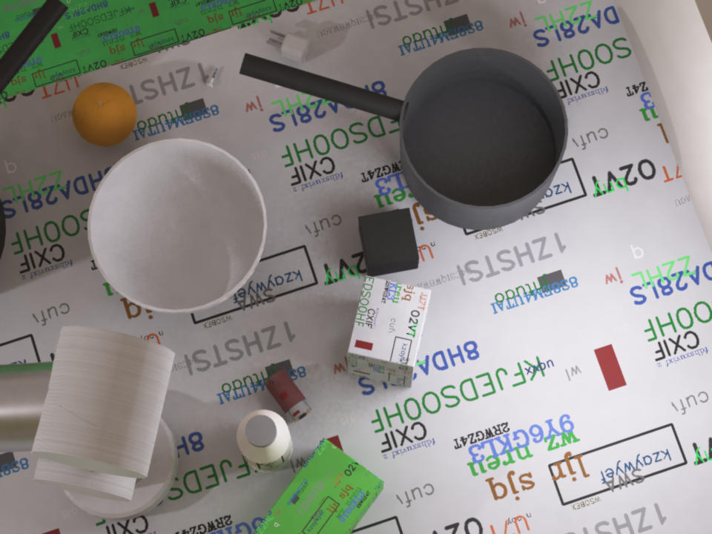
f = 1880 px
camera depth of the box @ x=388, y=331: 1.82 meters
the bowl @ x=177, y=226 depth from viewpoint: 1.97 meters
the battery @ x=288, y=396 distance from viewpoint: 1.90 meters
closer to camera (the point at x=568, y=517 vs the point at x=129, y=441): the point at x=129, y=441
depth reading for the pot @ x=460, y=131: 1.99 meters
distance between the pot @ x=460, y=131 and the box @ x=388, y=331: 0.28 meters
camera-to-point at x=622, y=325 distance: 1.94 meters
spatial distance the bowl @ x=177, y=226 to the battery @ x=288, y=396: 0.22 meters
